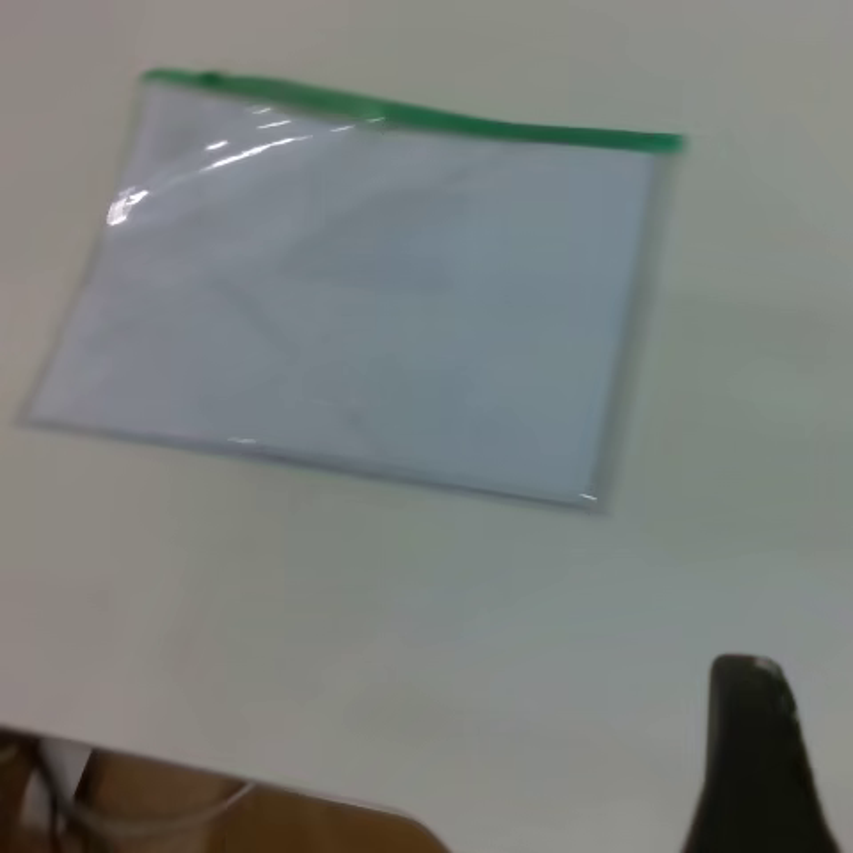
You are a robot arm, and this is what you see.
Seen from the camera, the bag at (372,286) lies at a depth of 0.593 metres.
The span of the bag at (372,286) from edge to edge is 0.314 metres.
